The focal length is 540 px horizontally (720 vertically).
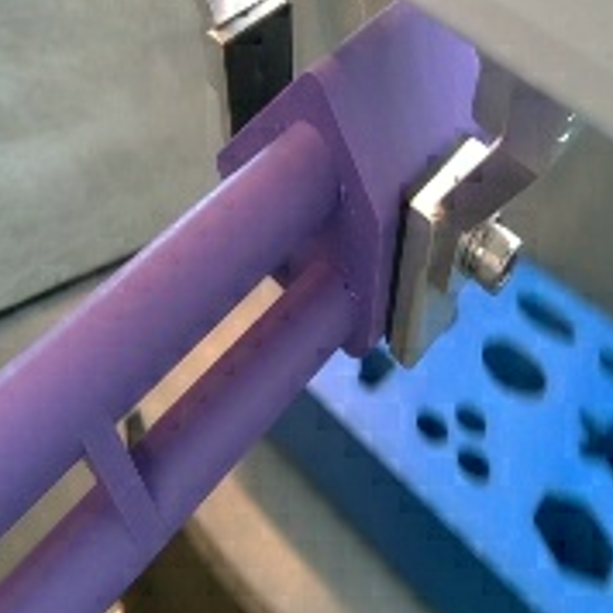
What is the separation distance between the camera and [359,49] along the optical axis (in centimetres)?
11.6

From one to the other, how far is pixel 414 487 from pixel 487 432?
61 millimetres

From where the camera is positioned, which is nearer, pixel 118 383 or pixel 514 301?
pixel 118 383

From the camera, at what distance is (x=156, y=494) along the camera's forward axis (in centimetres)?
10.5

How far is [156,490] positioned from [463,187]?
3.00 inches

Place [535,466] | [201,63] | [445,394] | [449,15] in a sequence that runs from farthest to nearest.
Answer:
[201,63]
[445,394]
[535,466]
[449,15]

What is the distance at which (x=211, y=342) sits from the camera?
0.380 meters

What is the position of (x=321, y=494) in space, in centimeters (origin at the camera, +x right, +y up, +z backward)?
(0.9, -8.3, -31.4)

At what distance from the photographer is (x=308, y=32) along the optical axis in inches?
23.59

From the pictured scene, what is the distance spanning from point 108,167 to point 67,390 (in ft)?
1.179

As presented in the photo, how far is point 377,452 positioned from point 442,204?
0.587 ft

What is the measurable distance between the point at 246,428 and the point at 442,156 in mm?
62

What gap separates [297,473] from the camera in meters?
0.320

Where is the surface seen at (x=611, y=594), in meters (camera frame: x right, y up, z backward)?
(0.143, -0.101, -0.245)

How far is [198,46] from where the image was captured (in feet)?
1.618

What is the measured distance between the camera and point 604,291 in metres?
0.491

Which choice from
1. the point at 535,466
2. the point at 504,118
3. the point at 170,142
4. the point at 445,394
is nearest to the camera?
the point at 504,118

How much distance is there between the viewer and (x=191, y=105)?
0.476m

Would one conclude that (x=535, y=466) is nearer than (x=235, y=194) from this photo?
No

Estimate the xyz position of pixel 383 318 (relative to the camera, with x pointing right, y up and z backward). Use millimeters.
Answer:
(19, -2, -130)

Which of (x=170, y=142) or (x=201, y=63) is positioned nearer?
(x=170, y=142)

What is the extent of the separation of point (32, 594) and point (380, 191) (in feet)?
0.288

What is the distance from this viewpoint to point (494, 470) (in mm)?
282
